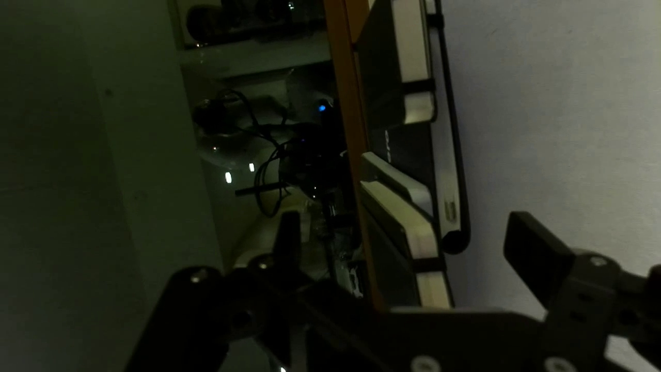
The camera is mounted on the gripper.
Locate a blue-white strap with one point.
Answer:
Not in this picture
Not the pixel distance, the real one: how far is pixel x=107, y=40 from pixel x=394, y=263? No need to be exact.
Answer:
Approximately 4.7 m
Give the pixel coordinates of a strap.
Answer:
x=418, y=86
